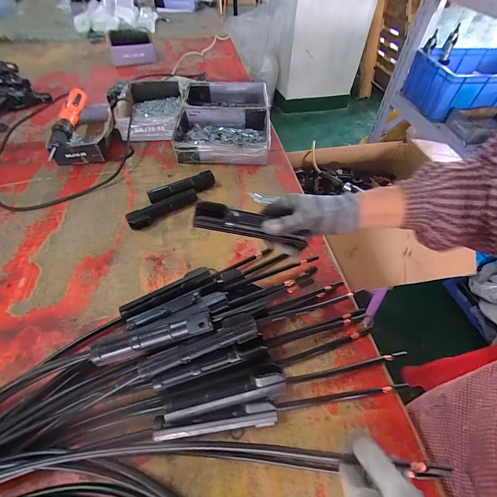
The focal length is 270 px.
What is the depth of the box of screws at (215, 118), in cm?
80.5
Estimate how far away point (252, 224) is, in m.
0.347
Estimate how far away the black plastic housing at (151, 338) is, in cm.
35.5
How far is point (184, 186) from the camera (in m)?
0.618
